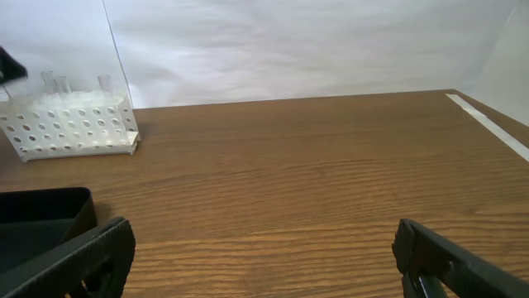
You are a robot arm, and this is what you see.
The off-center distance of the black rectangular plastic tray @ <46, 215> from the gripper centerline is 27.5 cm left.
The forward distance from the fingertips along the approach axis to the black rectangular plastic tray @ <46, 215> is 14.2 cm.
